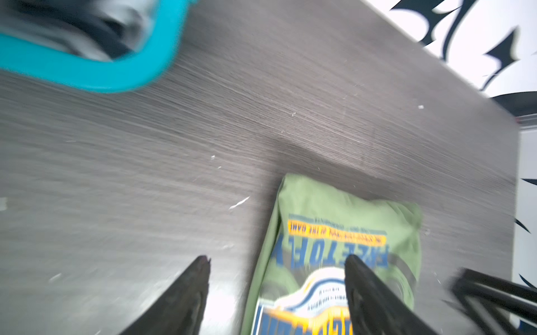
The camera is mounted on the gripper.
How far off is the teal basket at (66,70) from the fingertips in each gripper direction?
Should be 94 millimetres left, 84 millimetres up and 34 millimetres forward.
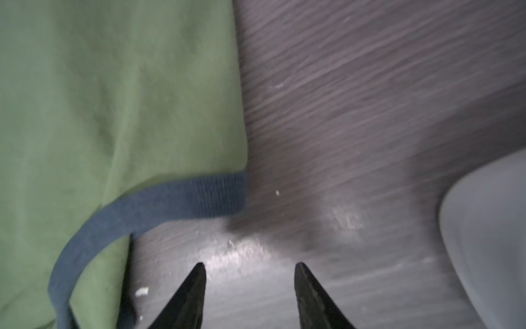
How far off is the green fabric at (121,107) from the fingertips in each gripper direction?
Should be 66 millimetres left, 70 millimetres up and 37 millimetres forward.
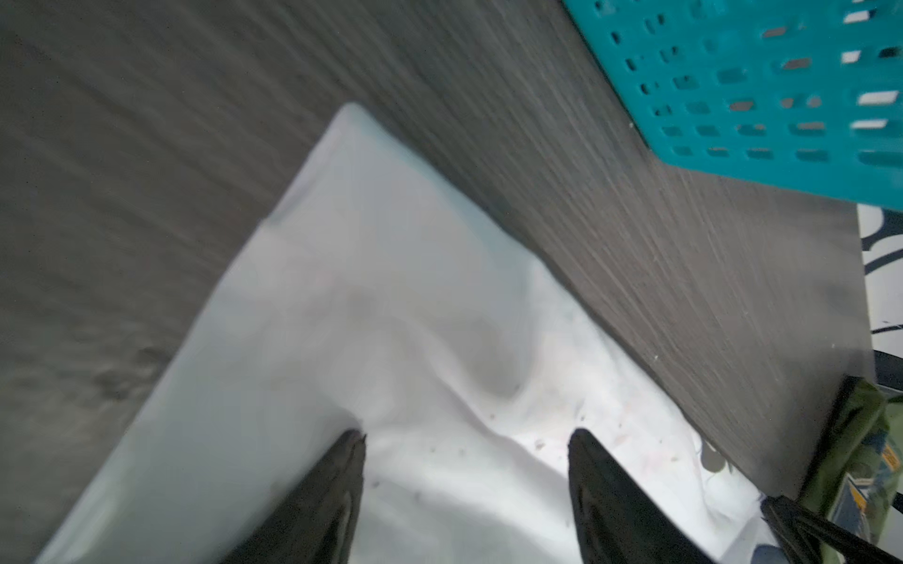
How far off is the white cloth at (384,320) from the fingertips in each gripper direction?
Should be 23 millimetres left, 30 millimetres up and 22 millimetres forward.
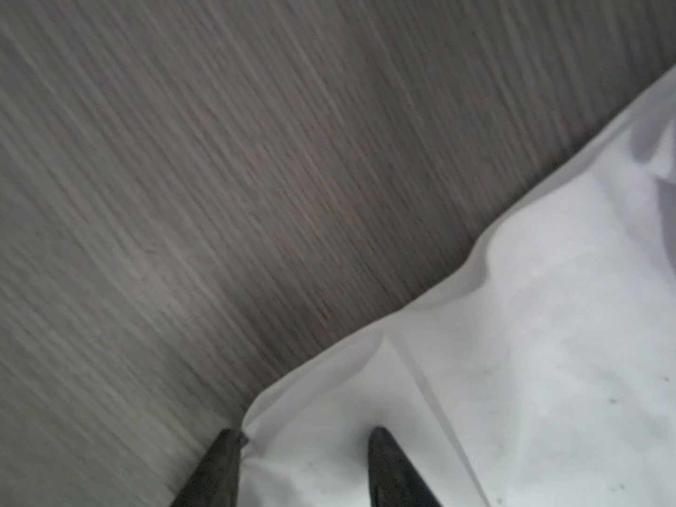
How far off is the white cloth at (550,382) from the fingertips in each gripper direction?
Should be 89 millimetres right, 7 millimetres up and 19 millimetres forward.
